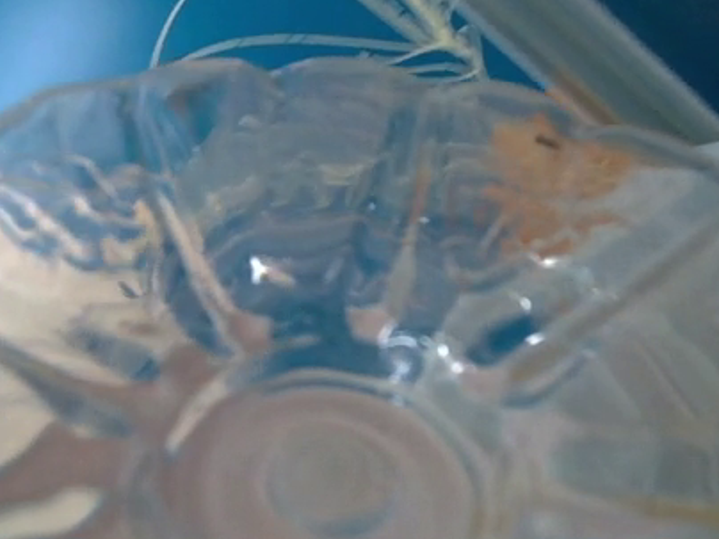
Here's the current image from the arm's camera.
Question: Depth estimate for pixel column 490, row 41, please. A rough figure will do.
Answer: It's 420 millimetres away.

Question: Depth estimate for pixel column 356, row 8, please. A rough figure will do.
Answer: It's 405 millimetres away.

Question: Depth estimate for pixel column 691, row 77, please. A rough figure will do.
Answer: It's 387 millimetres away.

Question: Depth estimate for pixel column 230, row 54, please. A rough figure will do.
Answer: It's 400 millimetres away.

